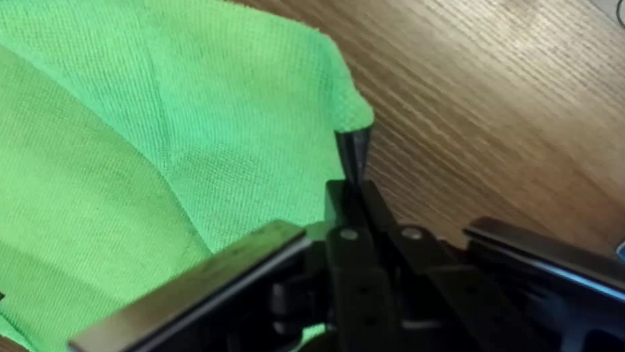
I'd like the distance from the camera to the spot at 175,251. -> roughly 281 mm
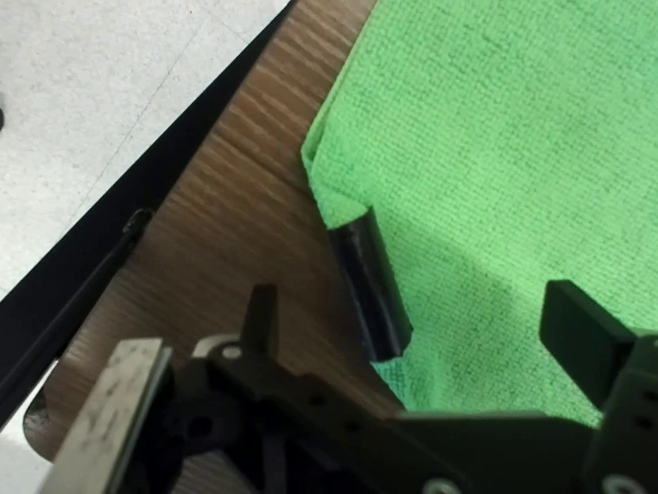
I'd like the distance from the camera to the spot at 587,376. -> roughly 134 mm
